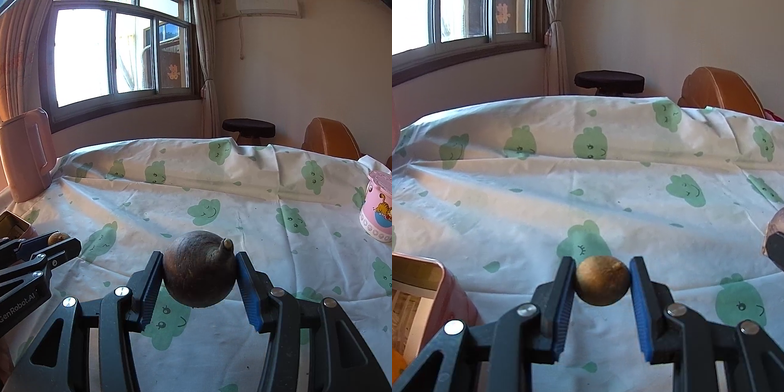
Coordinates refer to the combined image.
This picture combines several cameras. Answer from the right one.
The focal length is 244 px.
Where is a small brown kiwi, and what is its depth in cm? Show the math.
Location: (602, 286)
Edges: (602, 255), (602, 306)
Span in the image = 306 - 255 = 51 px
Actual span ≈ 2.3 cm
Distance = focal length · actual span / span in the image = 244 · 2.3 / 51 = 11.0 cm
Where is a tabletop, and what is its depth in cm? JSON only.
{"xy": [608, 185], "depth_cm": 26.3}
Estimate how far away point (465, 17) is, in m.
1.029
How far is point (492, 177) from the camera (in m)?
0.256
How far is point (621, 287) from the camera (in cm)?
10.4
